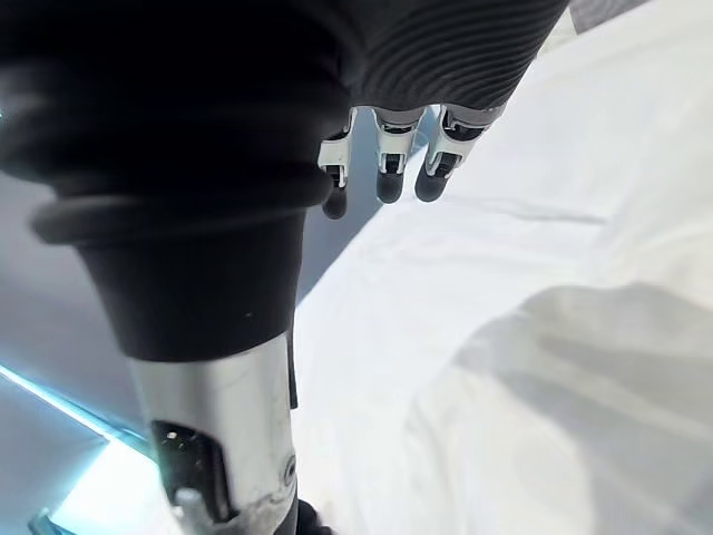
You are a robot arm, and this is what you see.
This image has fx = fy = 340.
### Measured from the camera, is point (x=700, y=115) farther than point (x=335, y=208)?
Yes

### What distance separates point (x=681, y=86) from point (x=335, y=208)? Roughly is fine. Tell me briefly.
I'd say 0.30 meters.

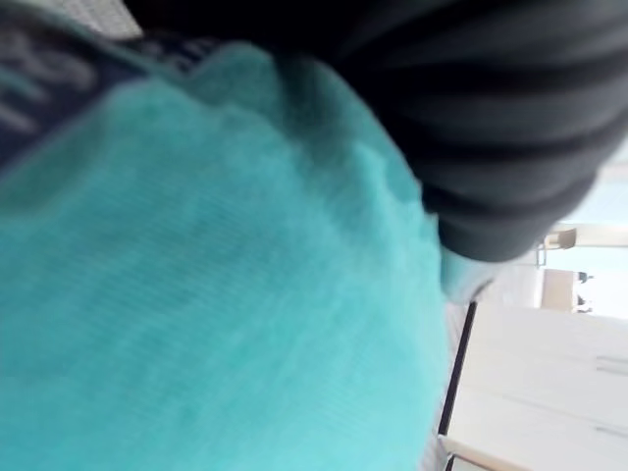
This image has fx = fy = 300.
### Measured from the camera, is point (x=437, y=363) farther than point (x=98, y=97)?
Yes

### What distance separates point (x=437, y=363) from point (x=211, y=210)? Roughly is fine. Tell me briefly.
I'd say 0.07 meters.

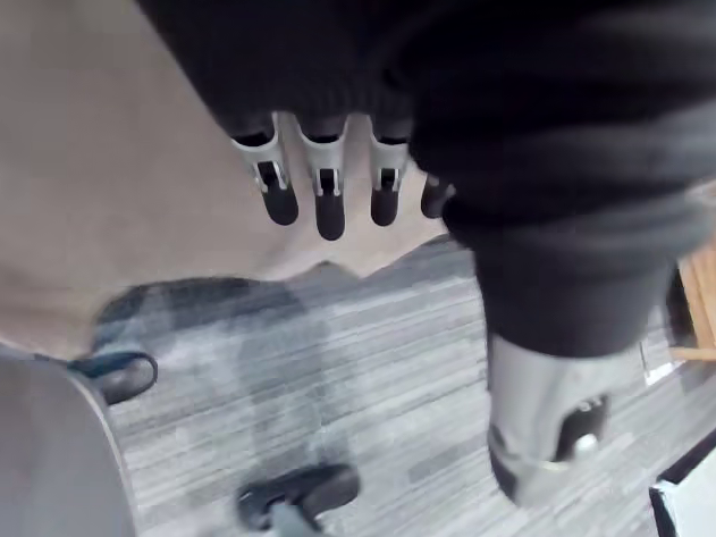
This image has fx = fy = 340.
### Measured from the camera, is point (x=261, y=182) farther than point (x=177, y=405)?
No

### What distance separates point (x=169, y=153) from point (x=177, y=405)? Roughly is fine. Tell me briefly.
I'd say 0.50 meters.

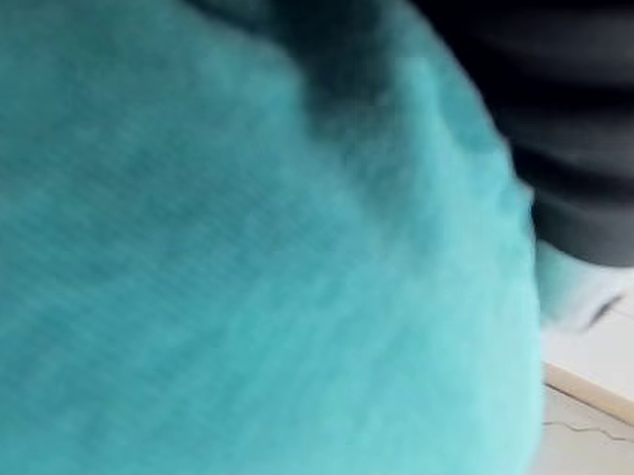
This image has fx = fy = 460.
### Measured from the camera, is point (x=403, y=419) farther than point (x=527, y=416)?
No

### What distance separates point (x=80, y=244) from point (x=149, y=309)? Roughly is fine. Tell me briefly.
I'd say 0.01 meters.

